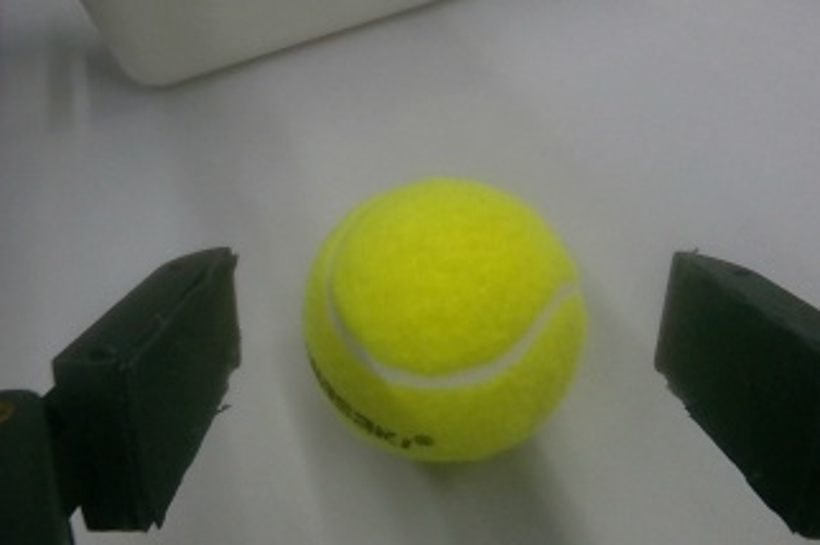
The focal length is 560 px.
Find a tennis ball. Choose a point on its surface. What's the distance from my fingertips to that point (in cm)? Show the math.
Where the fingertips would meet: at (440, 271), depth: about 11.2 cm
Tennis ball: at (444, 309), depth: about 10.5 cm
Ahead = object depth - fingertip depth = 10.5 - 11.2 = -0.7 cm
Right of the fingertips: about 0.0 cm
Down from the fingertips: about 0.7 cm
Total distance = sqrt(ahead^2 + right^2 + down^2) = sqrt((-0.7)^2 + 0.0^2 + 0.7^2) = 1.0 cm
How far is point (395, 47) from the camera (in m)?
0.27
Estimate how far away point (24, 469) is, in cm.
5.1
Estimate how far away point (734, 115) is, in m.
0.22
